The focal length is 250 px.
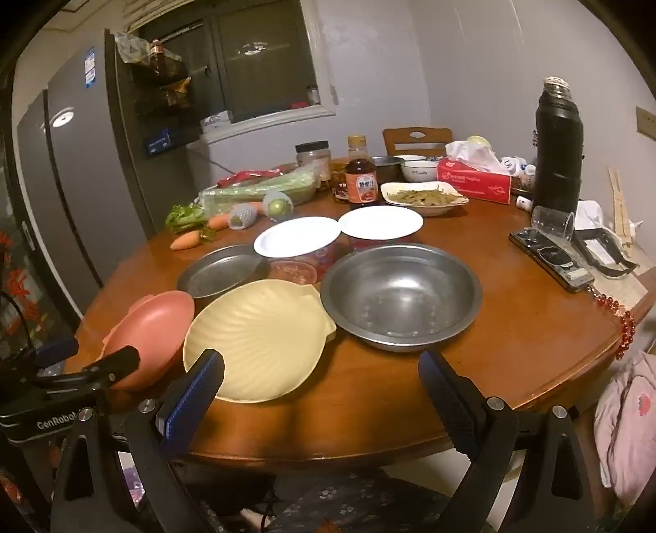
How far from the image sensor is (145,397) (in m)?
0.191

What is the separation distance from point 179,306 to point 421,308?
11.15 inches

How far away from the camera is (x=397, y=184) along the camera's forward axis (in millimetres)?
527

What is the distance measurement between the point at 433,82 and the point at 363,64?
436mm

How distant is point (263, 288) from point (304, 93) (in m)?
1.461

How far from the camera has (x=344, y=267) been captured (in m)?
0.259

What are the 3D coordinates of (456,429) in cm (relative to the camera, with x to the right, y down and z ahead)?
(4.7, 5.3, 6.9)

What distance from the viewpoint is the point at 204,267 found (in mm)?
385

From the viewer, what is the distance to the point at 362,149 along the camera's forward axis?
1.418 ft

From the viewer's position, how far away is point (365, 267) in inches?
10.69

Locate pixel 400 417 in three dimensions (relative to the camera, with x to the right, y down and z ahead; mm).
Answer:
(56, 100, 159)

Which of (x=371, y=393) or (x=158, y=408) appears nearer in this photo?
(x=158, y=408)

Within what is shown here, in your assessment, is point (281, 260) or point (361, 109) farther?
point (361, 109)

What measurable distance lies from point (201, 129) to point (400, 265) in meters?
1.541

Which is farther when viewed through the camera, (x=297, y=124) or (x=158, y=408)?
(x=297, y=124)

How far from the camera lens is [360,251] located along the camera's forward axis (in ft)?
0.890

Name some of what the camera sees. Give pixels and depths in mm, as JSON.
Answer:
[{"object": "round wooden table", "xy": [410, 394], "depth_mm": 174}, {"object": "steel bowl", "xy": [402, 295], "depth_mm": 266}]

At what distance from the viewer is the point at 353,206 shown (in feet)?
1.615
